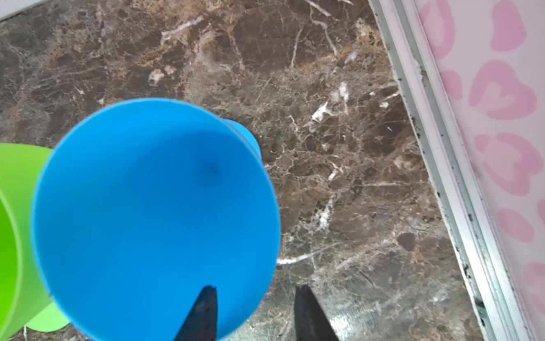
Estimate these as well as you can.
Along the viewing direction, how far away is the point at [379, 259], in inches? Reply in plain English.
From the viewpoint of this photo, the point at [379, 259] is 10.7 inches away.

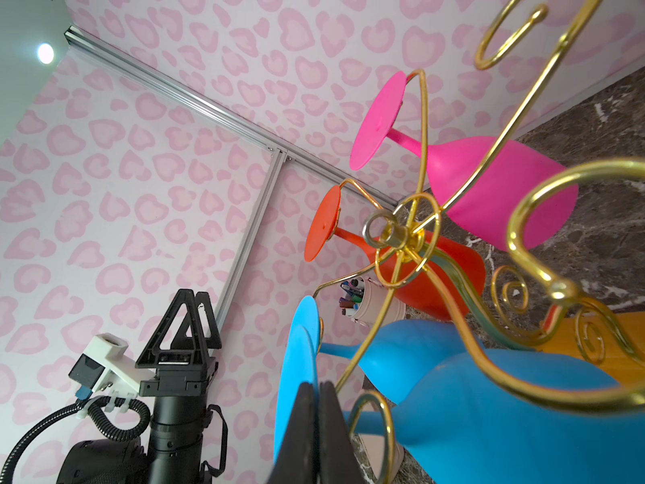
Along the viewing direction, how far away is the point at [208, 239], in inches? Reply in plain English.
From the viewpoint of this photo, the point at [208, 239] is 26.9 inches away.

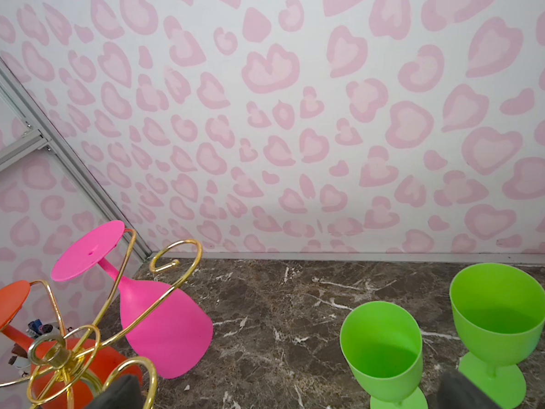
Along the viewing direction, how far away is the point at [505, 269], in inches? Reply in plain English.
From the viewpoint of this photo, the point at [505, 269] is 12.5 inches away.

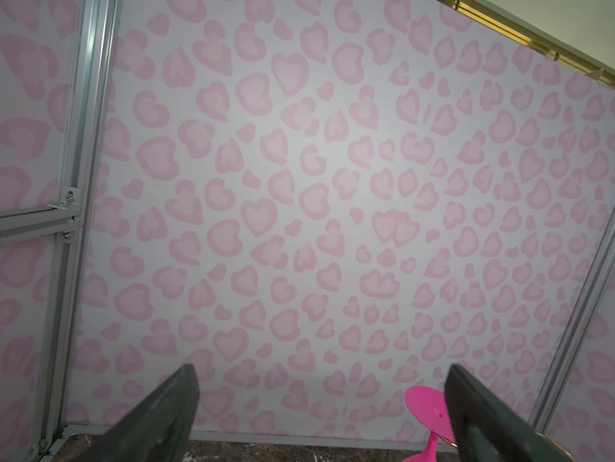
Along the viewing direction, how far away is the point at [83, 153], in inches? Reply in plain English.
From the viewpoint of this photo, the point at [83, 153] is 17.1 inches away.

